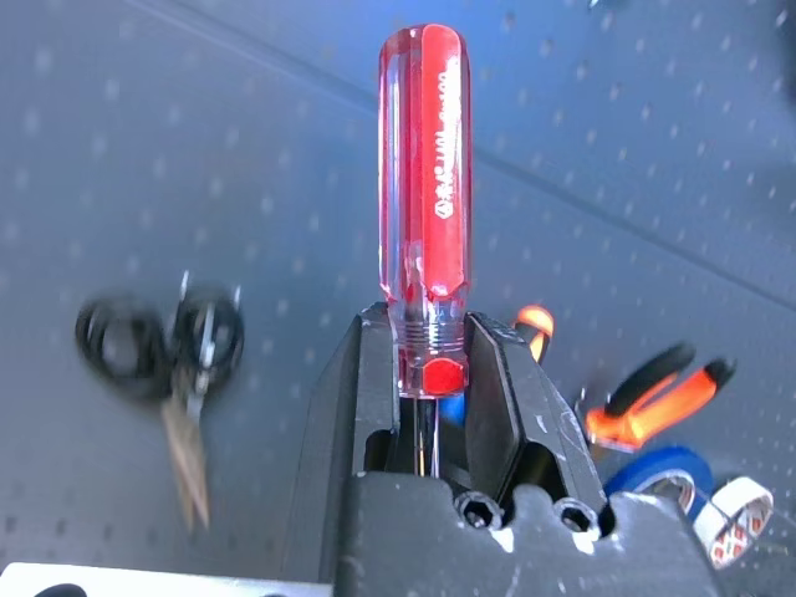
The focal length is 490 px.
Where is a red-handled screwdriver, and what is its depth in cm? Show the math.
Pixel: (423, 187)
Edges: (379, 249), (469, 249)
Span in the image = 469 - 379 = 90 px
True span ≈ 2.1 cm
Depth = focal length × true span / span in the image = 490 × 2.1 / 90 = 11.4 cm
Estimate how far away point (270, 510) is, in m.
0.311
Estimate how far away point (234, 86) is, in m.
0.209
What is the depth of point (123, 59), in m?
0.195
